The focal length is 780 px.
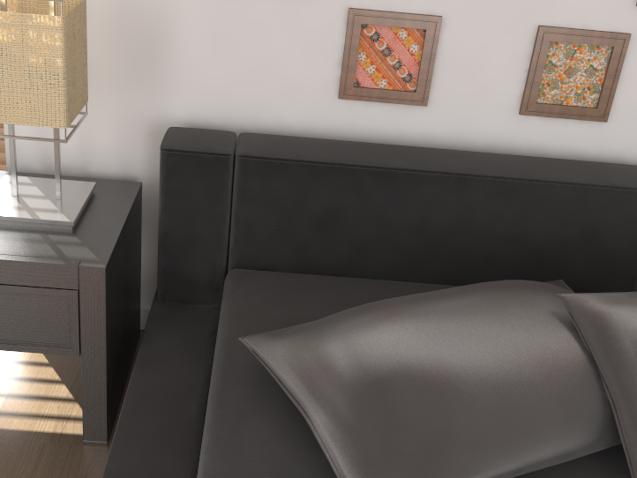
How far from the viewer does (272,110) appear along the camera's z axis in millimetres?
1754

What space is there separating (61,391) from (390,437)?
0.90 m

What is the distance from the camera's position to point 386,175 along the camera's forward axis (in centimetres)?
163

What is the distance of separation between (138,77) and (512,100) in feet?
2.75

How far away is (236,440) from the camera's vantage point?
1225mm

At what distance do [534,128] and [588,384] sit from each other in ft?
2.31

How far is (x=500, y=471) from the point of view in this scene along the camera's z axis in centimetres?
117

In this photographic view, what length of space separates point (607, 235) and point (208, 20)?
3.20 ft

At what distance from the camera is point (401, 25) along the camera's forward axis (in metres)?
1.67

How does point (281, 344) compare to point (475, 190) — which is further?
point (475, 190)

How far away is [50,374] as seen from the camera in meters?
1.79

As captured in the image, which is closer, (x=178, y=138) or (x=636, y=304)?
(x=636, y=304)

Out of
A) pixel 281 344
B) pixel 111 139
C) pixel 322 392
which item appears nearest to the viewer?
pixel 322 392

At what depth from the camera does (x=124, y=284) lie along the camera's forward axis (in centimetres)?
165

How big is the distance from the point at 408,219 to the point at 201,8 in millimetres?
632

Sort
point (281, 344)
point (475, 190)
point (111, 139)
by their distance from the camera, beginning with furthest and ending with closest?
1. point (111, 139)
2. point (475, 190)
3. point (281, 344)

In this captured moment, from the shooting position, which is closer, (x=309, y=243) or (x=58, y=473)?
(x=58, y=473)

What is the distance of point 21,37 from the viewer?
1362 millimetres

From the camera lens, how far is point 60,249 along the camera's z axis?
1462 mm

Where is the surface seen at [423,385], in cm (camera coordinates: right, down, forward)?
(16, 22, 120)

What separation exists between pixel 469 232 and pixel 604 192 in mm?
290

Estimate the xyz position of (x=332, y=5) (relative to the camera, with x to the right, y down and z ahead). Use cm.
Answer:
(3, -50, 165)

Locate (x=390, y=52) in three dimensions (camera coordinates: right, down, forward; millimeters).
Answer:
(157, -408, 1702)
